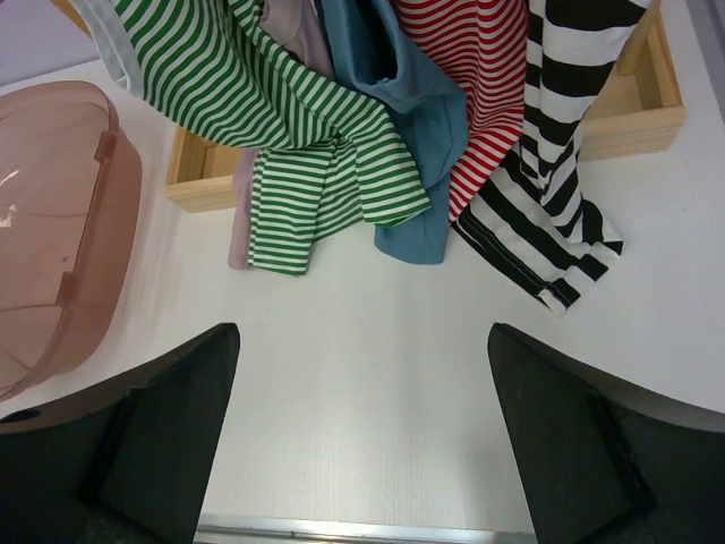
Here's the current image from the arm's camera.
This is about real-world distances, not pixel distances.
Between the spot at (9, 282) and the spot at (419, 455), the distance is 25.7 in.
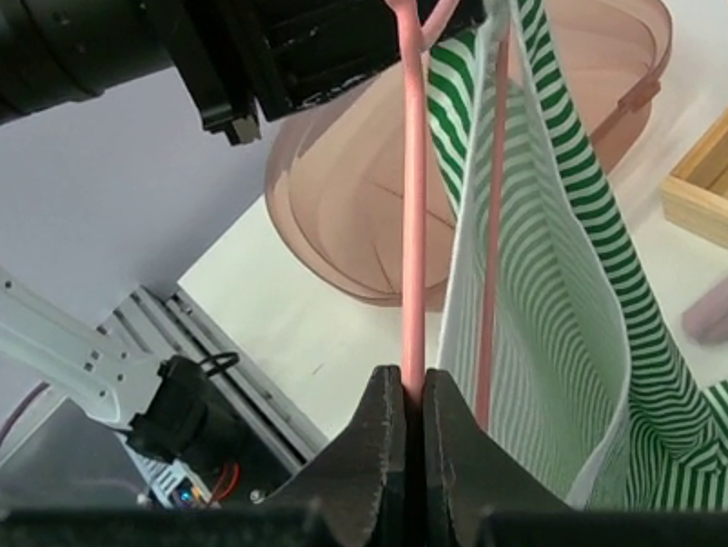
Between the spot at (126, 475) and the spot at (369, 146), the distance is 18.5 in.
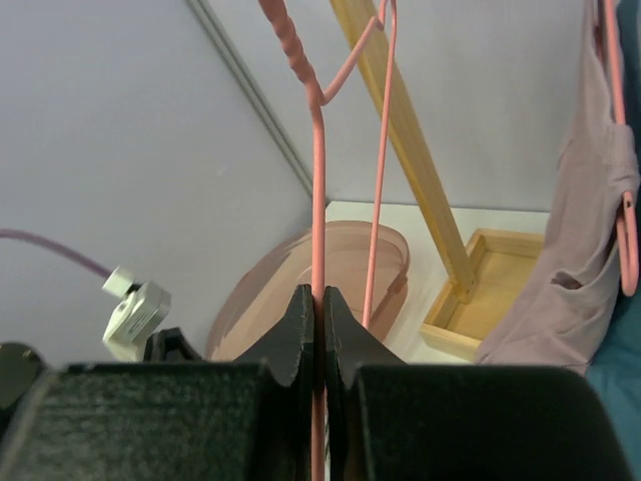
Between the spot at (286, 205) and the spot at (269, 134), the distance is 7.6 in.
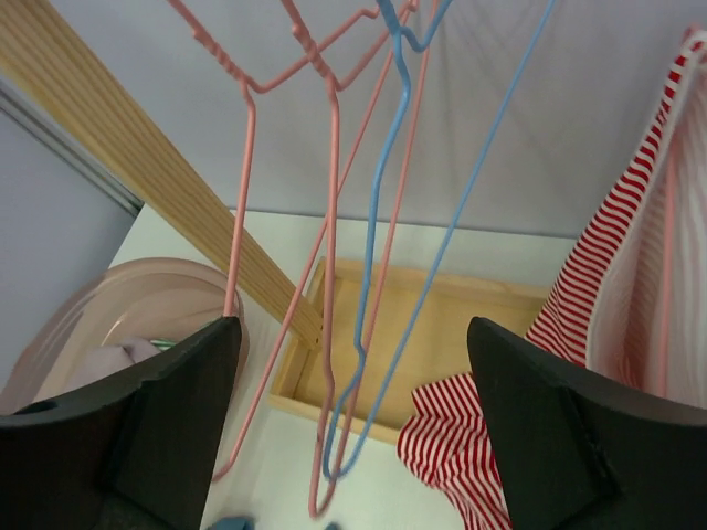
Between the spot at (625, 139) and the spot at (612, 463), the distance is 19.6 in.
